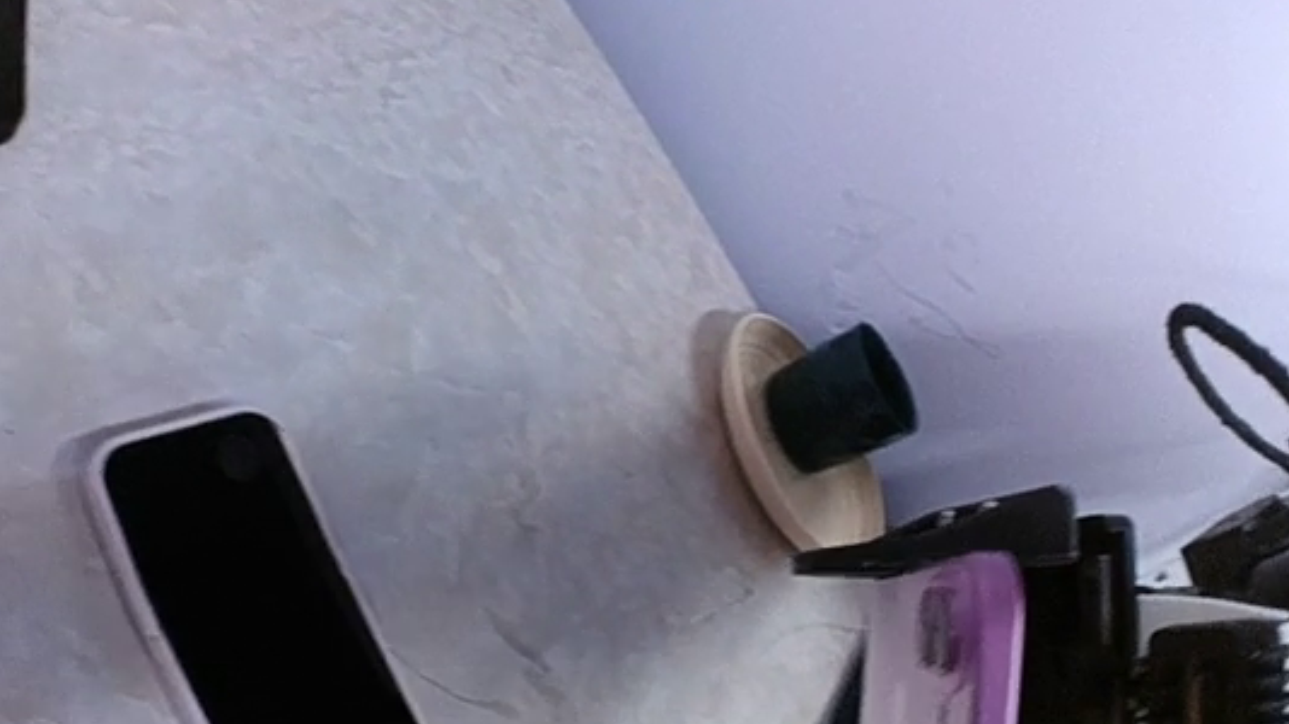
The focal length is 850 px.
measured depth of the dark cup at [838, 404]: 56 cm.
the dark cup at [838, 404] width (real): 8 cm.
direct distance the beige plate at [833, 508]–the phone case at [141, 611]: 51 cm.
